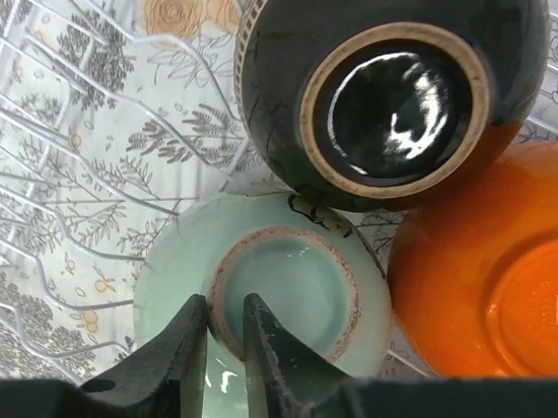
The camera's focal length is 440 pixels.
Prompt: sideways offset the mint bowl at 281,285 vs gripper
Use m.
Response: 0.020 m to the right

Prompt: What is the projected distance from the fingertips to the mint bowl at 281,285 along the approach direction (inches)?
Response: 0.4 in

